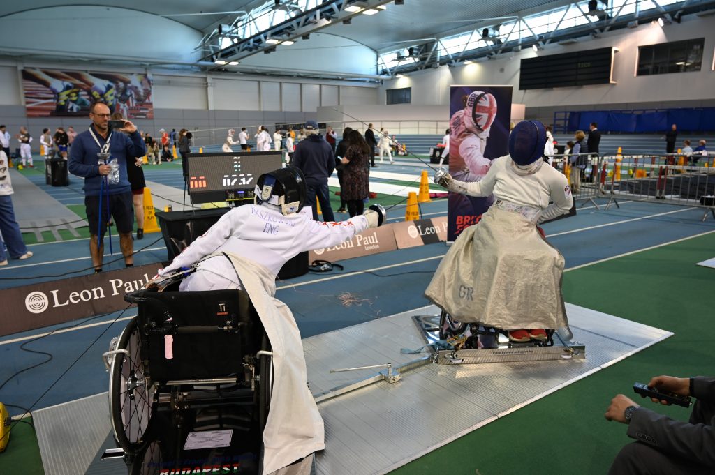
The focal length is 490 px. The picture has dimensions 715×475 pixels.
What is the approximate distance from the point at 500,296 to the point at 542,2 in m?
25.6

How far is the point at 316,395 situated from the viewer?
307 centimetres

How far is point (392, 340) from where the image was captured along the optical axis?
3.94 m

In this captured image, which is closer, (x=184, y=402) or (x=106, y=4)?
(x=184, y=402)

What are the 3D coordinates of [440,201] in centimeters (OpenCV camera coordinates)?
(188, -80, 1107)

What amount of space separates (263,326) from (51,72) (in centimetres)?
2960

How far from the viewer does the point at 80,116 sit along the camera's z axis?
2709 centimetres

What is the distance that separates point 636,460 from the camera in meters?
1.70

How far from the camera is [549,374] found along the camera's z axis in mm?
3396

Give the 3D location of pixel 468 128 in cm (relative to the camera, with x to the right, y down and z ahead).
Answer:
(143, -141, 635)

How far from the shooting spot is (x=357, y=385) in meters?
3.21

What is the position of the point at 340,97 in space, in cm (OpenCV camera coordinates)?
(-127, -1041, 3644)

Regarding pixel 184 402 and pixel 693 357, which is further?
pixel 693 357

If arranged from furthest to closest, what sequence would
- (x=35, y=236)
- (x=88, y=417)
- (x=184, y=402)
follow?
(x=35, y=236) → (x=88, y=417) → (x=184, y=402)

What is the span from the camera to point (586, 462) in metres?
2.47

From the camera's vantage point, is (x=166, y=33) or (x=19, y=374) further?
(x=166, y=33)

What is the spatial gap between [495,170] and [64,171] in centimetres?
1358

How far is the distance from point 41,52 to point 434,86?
74.9 ft

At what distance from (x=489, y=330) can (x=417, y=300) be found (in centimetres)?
114

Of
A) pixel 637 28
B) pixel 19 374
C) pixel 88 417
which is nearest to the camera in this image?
pixel 88 417

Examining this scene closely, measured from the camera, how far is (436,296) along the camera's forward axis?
142 inches

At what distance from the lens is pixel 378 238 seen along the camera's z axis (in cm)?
687

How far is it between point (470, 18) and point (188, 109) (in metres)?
17.4
